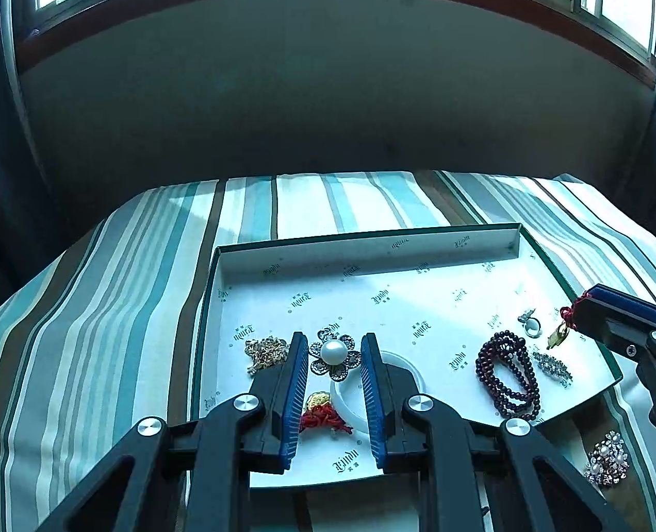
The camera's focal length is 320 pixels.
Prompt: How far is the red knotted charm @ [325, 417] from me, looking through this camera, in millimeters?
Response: About 196 millimeters

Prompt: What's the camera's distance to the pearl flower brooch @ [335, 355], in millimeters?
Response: About 117 millimeters

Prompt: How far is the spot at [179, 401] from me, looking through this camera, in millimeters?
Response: About 210 millimeters

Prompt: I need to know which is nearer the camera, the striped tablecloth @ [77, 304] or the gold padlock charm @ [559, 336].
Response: The gold padlock charm

